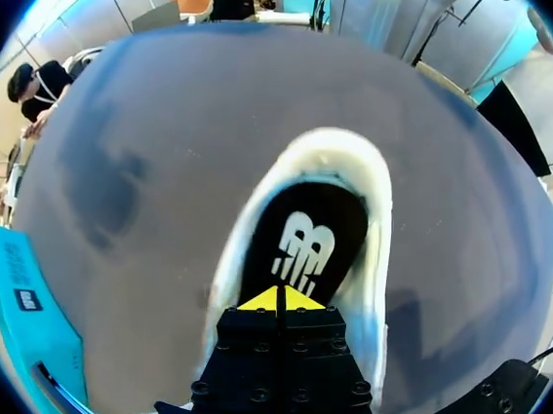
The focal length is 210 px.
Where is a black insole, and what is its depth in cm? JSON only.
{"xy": [308, 238], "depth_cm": 9.9}
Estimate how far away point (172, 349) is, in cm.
15.6
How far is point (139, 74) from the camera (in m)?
0.262
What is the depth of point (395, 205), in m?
0.189
